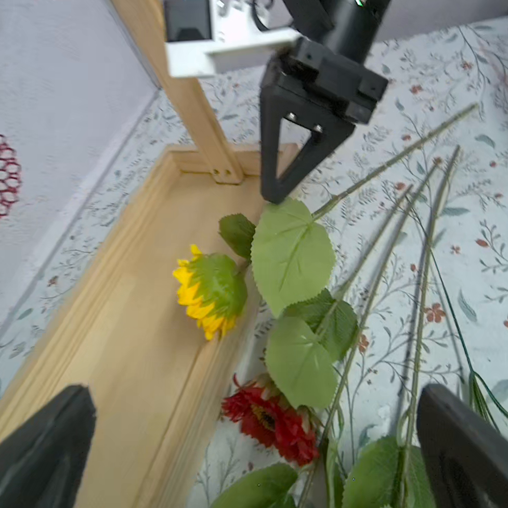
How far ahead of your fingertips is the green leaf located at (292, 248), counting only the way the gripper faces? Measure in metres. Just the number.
0.146

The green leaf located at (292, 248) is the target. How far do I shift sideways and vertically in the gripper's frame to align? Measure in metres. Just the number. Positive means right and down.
(0.021, 0.049)

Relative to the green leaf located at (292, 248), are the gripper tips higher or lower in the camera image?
lower

